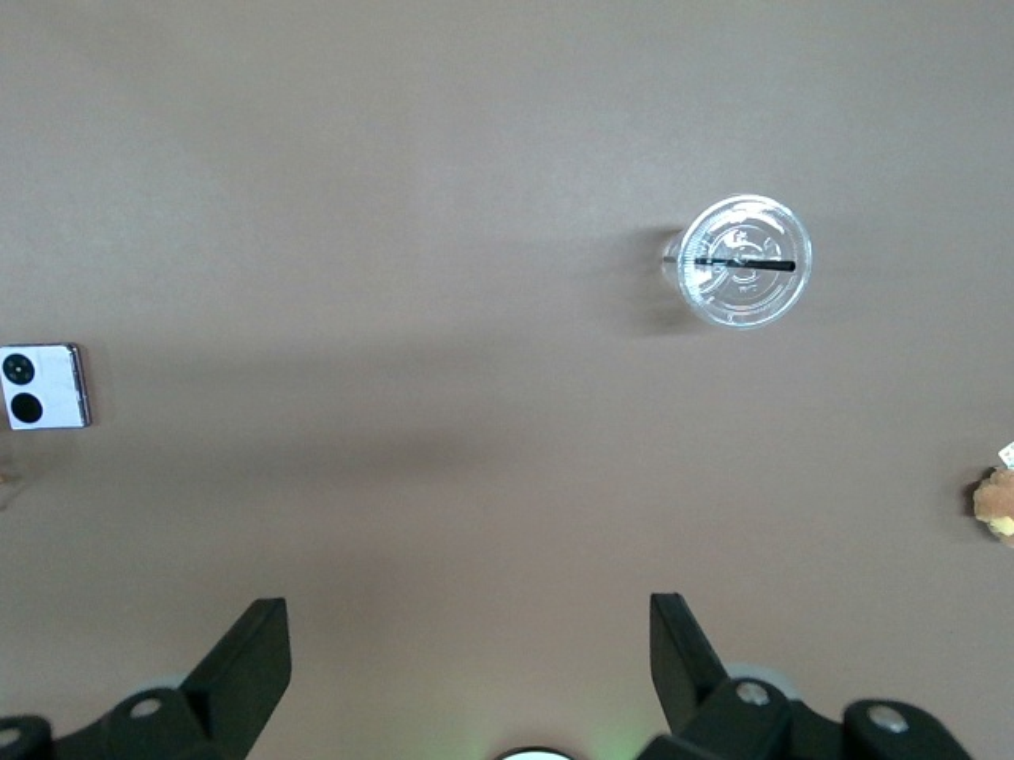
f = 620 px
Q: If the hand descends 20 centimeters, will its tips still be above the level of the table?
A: Yes
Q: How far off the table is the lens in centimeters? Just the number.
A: 59.7
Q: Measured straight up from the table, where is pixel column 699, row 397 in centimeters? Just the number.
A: 0.0
